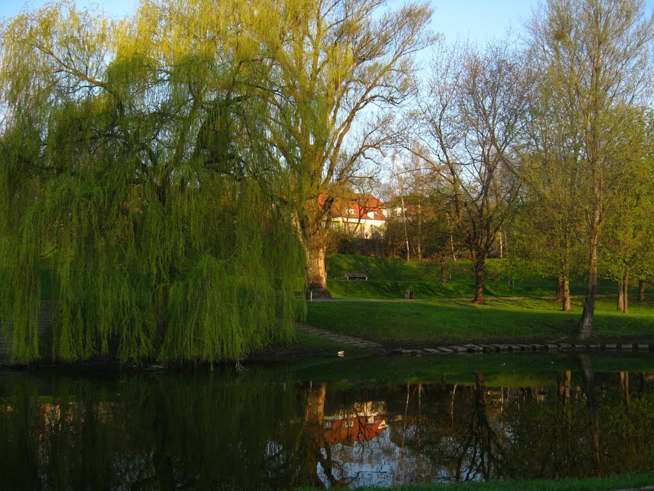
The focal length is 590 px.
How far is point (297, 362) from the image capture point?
20484 mm

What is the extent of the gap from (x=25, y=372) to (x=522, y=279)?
33.8m

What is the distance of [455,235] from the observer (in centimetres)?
3191

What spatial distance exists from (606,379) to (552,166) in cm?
1065

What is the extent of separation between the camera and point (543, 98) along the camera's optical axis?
1010 inches

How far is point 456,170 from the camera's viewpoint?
30891 millimetres

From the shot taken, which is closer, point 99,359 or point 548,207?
point 99,359

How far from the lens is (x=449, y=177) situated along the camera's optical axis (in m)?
31.2

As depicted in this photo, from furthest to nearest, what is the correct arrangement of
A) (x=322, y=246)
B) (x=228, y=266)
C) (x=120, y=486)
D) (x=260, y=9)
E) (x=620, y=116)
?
(x=322, y=246) → (x=620, y=116) → (x=260, y=9) → (x=228, y=266) → (x=120, y=486)

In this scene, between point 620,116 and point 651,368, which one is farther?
point 620,116

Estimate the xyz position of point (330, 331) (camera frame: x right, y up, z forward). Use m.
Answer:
(0.15, -3.61, 24.88)

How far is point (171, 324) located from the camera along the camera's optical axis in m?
16.4

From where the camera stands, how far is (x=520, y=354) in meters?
23.8

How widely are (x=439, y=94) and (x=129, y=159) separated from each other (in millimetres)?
19452

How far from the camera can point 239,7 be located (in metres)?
19.1

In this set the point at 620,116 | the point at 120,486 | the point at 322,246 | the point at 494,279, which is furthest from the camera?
the point at 494,279

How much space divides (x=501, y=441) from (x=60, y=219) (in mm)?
11573

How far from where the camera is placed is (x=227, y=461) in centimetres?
973

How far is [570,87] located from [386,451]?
64.3 ft

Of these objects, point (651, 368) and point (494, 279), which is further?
point (494, 279)

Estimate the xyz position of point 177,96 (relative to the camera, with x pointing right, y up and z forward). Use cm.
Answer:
(-408, 406, 1622)

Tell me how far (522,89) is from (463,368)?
53.3 ft

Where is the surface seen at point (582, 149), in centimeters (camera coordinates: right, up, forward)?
(1088, 410, 2531)
